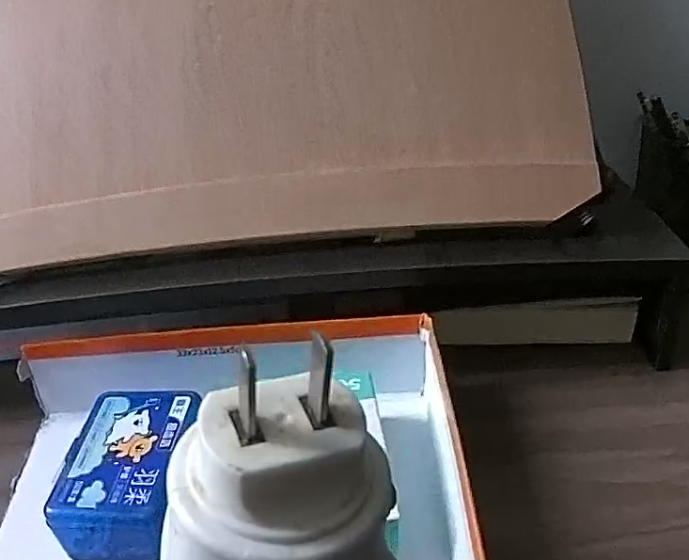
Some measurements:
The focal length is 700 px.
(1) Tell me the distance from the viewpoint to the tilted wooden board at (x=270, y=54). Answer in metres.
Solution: 0.398 m
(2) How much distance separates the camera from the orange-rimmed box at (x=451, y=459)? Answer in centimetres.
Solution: 28.0 cm
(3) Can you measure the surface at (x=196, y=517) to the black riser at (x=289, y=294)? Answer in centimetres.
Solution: 26.5 cm
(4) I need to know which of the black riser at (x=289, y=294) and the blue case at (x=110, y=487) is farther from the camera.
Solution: The black riser
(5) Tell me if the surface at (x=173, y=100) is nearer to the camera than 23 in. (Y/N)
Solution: Y
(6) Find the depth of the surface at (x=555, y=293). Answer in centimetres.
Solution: 39.6 cm
